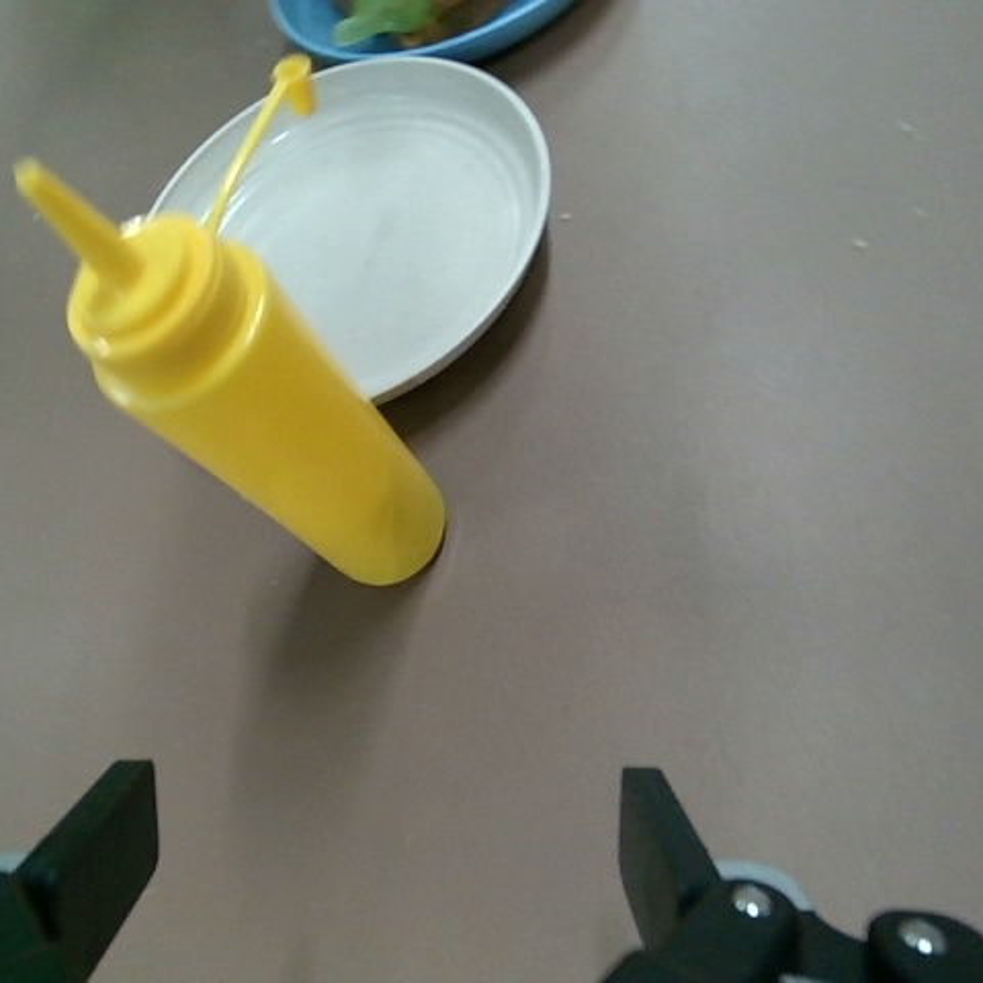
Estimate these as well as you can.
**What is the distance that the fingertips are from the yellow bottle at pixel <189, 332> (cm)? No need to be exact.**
10cm

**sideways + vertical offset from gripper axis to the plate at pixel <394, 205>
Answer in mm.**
left: 11mm, then up: 167mm

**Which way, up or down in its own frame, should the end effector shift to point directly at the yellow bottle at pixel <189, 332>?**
up

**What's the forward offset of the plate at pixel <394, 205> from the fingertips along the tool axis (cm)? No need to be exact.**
22cm

